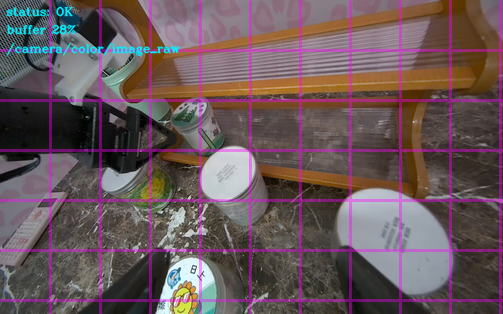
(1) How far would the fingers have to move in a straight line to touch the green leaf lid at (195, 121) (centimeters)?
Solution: 27.8 cm
